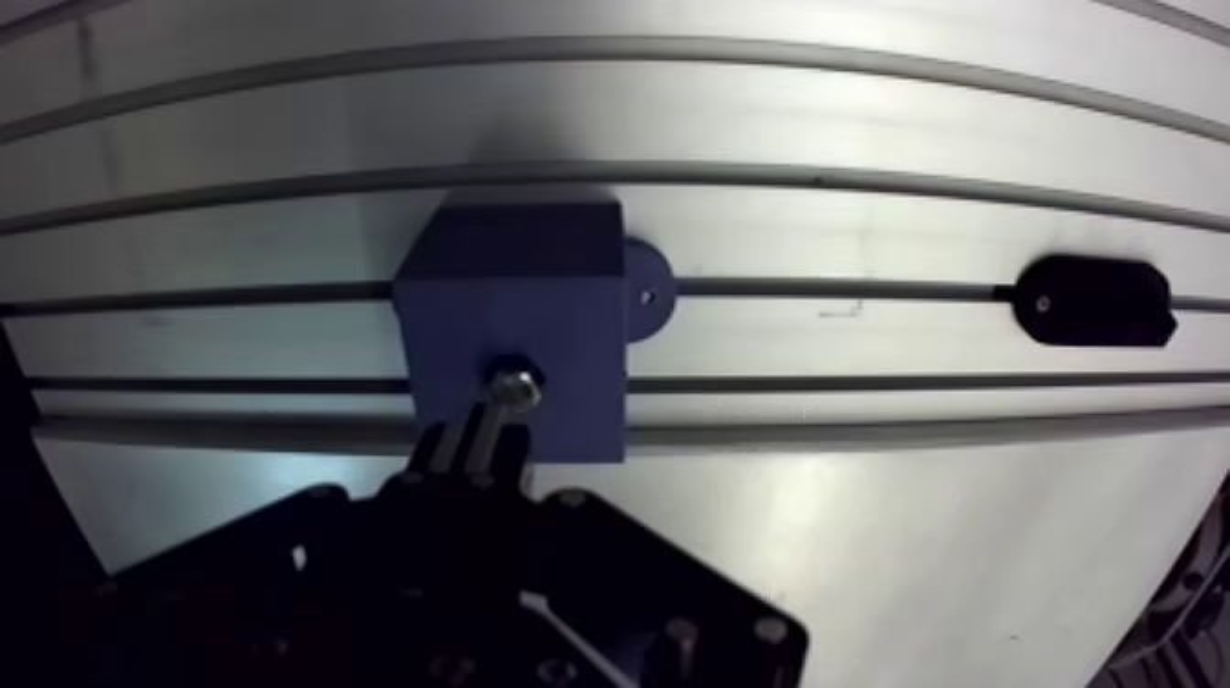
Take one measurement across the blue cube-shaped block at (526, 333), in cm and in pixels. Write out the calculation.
True size ≈ 7.3 cm
Endpoints: (401, 333), (625, 333)
Size in the image = 625 - 401 = 224 px
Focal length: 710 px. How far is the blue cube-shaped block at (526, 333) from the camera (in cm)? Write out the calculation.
Distance from the camera = focal length * true size / size in the image = 710 * 7.3 / 224 = 23.1 cm
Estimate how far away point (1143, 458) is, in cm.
33.8
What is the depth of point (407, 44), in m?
0.238
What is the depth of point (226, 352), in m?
0.310
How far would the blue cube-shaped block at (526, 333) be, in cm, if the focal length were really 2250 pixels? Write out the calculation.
Distance from the camera = focal length * true size / size in the image = 2250 * 7.3 / 224 = 73.3 cm
